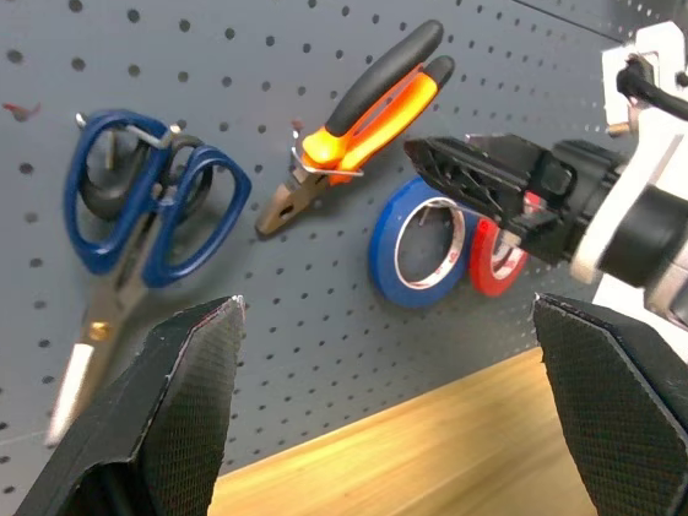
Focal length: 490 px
Less than 20 cm between the lens and the blue roll at pixel (x=382, y=250)?
=> no
Pixel (x=466, y=15) and pixel (x=188, y=472): which one is nearer to the camera?
=> pixel (x=188, y=472)
Work out whether pixel (x=600, y=251) or pixel (x=520, y=411) is the more distant one.
=> pixel (x=520, y=411)
Depth to pixel (x=179, y=9), please. In cm, please. Roughly is fine.
=> 25 cm
the depth at pixel (x=361, y=443)? In cm, please. Roughly is fine.
=> 44 cm
